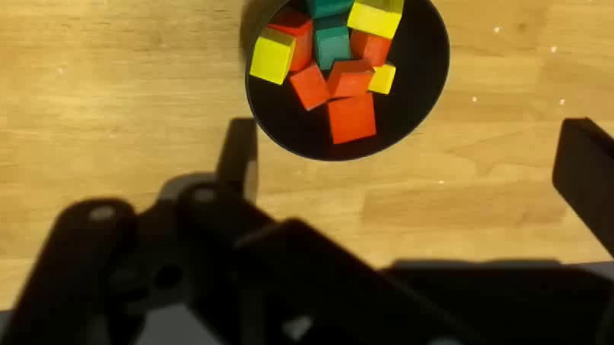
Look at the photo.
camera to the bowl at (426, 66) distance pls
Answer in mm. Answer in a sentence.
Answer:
The z-distance from the camera to the bowl at (426, 66) is 500 mm.
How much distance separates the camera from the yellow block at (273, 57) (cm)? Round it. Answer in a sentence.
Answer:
The yellow block at (273, 57) is at a depth of 45 cm.
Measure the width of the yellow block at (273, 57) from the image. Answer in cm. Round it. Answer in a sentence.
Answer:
The yellow block at (273, 57) is approximately 3 cm in width.
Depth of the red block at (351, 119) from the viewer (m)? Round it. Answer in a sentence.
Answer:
In camera coordinates, the red block at (351, 119) has a depth of 0.51 m.
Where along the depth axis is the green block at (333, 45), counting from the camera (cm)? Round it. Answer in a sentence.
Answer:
The distance from the camera to the green block at (333, 45) is 48 cm.
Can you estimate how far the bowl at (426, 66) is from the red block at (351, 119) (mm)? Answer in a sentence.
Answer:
distance from the red block at (351, 119) to the bowl at (426, 66) is roughly 83 mm
